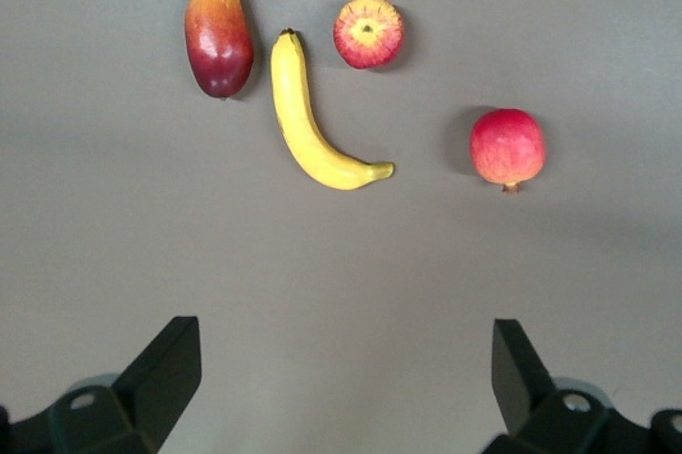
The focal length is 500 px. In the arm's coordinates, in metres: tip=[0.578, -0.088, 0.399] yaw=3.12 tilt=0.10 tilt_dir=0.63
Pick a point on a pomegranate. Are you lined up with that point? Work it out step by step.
Pomegranate: pixel (508, 150)
Where the gripper would land: (396, 158)
Gap right in the picture ~ 0.111 m
Gap up in the picture ~ 0.017 m
Picture right, in the arm's axes = (cos(yaw), sin(yaw)) = (cos(3.12), sin(3.12)) = (-1.000, 0.022)
Picture up, in the arm's axes = (-sin(yaw), cos(yaw)) = (-0.022, -1.000)
Move = gap right * picture right + gap up * picture up = 0.111 * (-1.000, 0.022) + 0.017 * (-0.022, -1.000) = (-0.111, -0.015) m
New position = tip + move = (0.578, -0.088) + (-0.111, -0.015) = (0.467, -0.103) m
Length of the move = sqrt((-0.111)**2 + (-0.015)**2) = 0.112 m
Lined up (within 0.02 m)? 0.112 >= 0.02, so no
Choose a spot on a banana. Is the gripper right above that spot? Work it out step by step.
Banana: pixel (335, 169)
Where the gripper would land: (396, 158)
Gap right in the picture ~ -0.066 m
Gap up in the picture ~ -0.007 m
Picture right, in the arm's axes = (cos(yaw), sin(yaw)) = (cos(3.12), sin(3.12)) = (-1.000, 0.022)
Picture up, in the arm's axes = (-sin(yaw), cos(yaw)) = (-0.022, -1.000)
Move = gap right * picture right + gap up * picture up = -0.066 * (-1.000, 0.022) + (-0.007) * (-0.022, -1.000) = (0.066, 0.006) m
New position = tip + move = (0.578, -0.088) + (0.066, 0.006) = (0.644, -0.082) m
Length of the move = sqrt(0.066**2 + 0.006**2) = 0.066 m
Lined up (within 0.02 m)? 0.066 >= 0.02, so no
